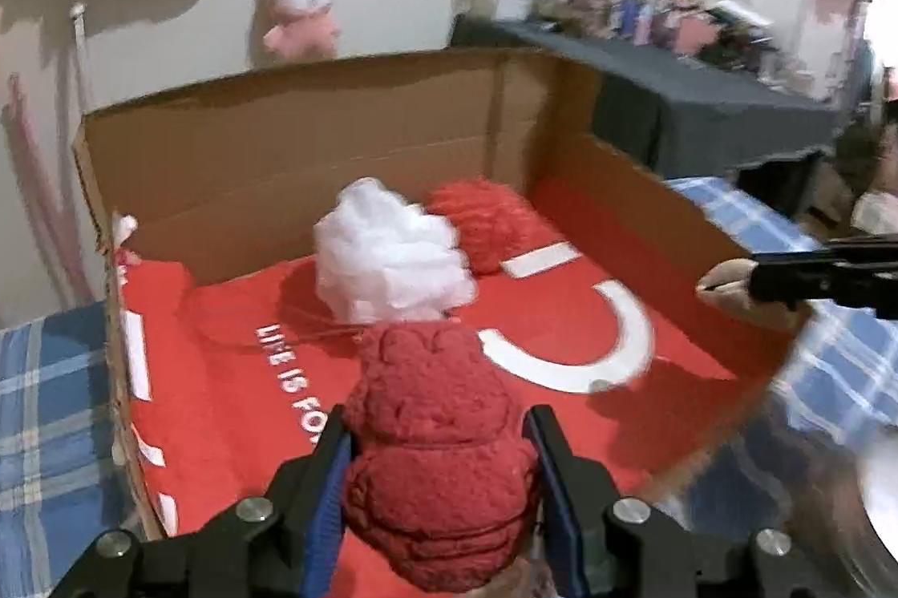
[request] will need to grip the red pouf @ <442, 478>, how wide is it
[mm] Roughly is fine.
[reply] 37
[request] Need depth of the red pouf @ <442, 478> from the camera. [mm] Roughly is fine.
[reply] 88
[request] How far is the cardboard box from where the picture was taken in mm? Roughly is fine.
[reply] 272
